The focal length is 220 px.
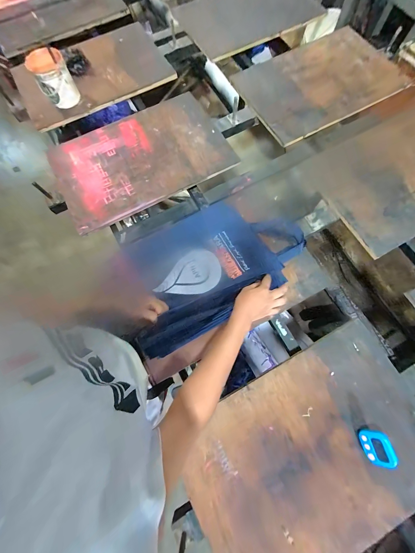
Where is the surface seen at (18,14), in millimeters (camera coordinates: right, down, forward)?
(-917, -1274, 1053)

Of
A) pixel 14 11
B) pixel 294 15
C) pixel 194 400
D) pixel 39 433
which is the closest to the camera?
pixel 39 433

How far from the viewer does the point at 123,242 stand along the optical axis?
0.813 metres

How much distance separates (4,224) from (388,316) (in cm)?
284.2

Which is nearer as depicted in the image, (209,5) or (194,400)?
(194,400)

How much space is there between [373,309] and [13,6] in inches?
97.90

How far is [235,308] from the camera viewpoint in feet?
1.641

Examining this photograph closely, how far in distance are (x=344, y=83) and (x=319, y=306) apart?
3.813 feet

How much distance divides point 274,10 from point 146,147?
1.213 m

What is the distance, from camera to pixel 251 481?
501 millimetres

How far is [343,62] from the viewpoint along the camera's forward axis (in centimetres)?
90.4

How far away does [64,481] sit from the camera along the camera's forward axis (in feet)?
0.620

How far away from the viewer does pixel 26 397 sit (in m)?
0.226

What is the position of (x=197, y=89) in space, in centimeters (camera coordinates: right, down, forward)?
(-10.1, -182.0, 210.7)

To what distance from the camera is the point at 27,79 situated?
87.9 centimetres

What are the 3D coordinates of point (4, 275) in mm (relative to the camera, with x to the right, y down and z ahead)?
(-1644, -12, 1753)

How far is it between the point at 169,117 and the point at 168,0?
2.849 feet

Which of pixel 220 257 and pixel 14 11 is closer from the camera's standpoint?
pixel 220 257

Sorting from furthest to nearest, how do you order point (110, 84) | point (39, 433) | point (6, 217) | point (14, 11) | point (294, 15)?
1. point (6, 217)
2. point (294, 15)
3. point (14, 11)
4. point (110, 84)
5. point (39, 433)

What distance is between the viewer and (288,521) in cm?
49.2

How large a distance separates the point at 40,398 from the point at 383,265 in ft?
5.988

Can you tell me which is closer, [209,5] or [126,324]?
[126,324]

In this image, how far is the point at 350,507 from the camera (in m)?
0.494
